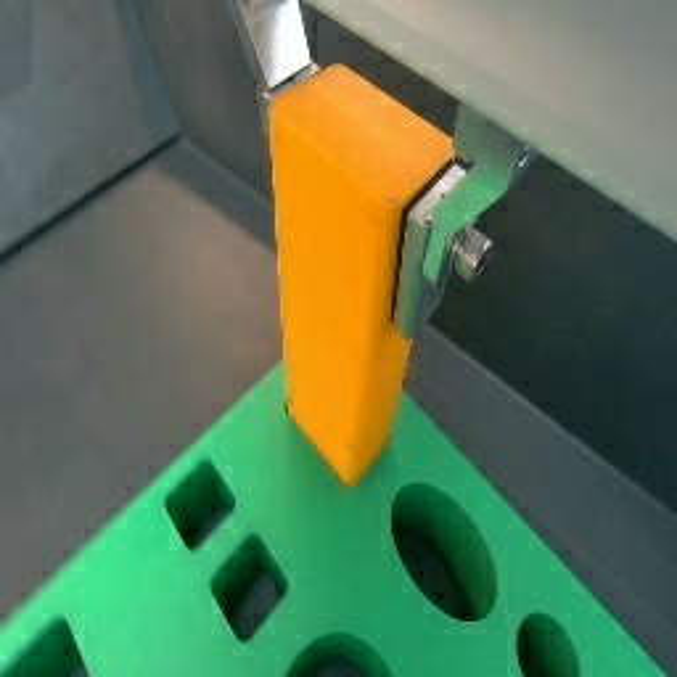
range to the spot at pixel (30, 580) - 221 mm
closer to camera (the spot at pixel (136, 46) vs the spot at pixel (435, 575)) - The spot at pixel (435, 575)
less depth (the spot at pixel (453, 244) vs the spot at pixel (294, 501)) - The spot at pixel (453, 244)
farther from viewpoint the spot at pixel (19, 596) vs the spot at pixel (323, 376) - The spot at pixel (19, 596)
